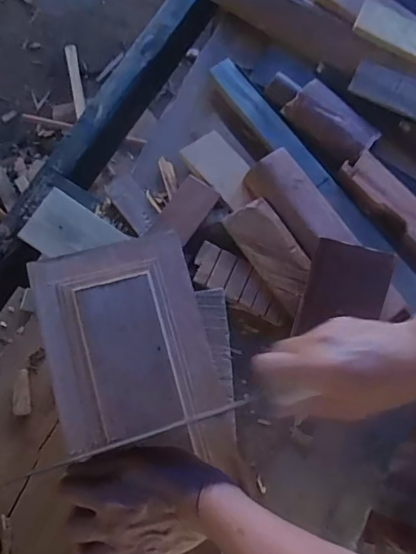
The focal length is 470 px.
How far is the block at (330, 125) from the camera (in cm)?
53.3
